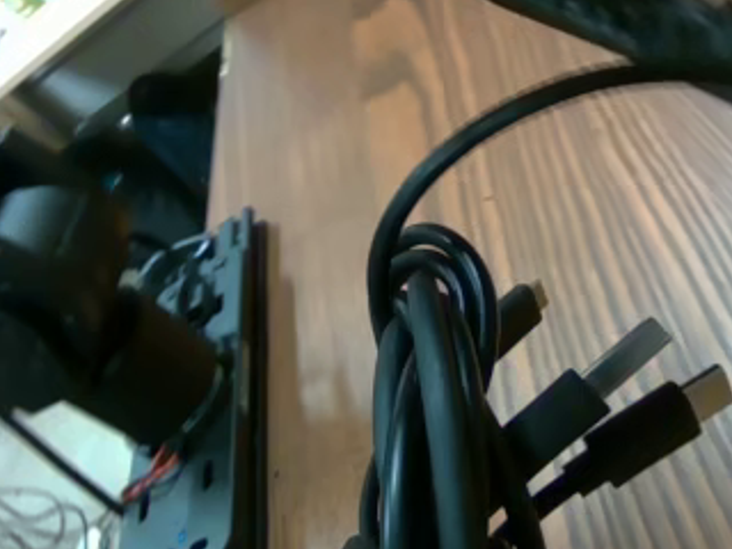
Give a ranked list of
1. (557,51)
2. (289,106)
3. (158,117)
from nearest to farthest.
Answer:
(557,51), (289,106), (158,117)

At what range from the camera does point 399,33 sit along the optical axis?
1.802 ft

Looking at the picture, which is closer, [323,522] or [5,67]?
[323,522]

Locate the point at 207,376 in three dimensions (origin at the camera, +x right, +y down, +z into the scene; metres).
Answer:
(-0.075, 0.049, 0.364)

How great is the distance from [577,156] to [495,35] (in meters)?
0.147

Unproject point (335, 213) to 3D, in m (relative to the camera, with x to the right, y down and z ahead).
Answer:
(-0.017, -0.036, 0.457)

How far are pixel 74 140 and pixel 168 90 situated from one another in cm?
36.6

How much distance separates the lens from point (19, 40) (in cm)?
210.8

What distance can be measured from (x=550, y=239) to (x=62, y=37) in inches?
73.60

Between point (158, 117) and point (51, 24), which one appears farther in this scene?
point (158, 117)

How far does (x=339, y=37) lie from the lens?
612 millimetres

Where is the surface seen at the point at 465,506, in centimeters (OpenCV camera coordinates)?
(1.1, 2.6, 8.1)

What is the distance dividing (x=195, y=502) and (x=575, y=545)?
0.170 metres

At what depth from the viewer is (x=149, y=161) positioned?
227.3 cm

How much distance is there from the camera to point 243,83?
0.676m

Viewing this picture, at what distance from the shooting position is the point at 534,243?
1.112ft

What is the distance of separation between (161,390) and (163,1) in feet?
6.411

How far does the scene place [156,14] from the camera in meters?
2.109

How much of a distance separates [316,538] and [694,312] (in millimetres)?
180

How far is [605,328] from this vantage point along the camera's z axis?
0.287 meters

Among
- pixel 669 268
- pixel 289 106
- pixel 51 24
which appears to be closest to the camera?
pixel 669 268

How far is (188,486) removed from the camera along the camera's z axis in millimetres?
340

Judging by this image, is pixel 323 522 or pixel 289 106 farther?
pixel 289 106
